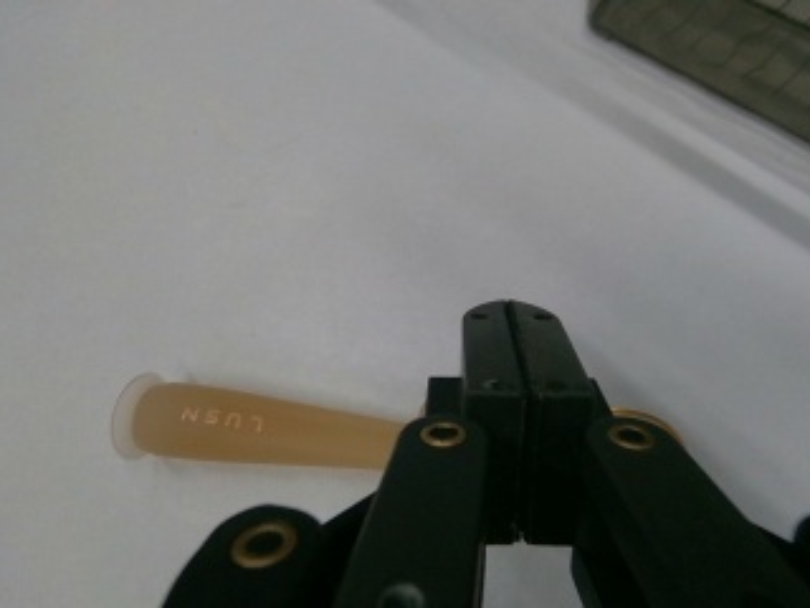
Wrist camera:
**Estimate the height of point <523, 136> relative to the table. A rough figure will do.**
About 0 centimeters

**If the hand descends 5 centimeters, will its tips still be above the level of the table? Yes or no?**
No

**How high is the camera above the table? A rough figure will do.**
About 14 centimeters

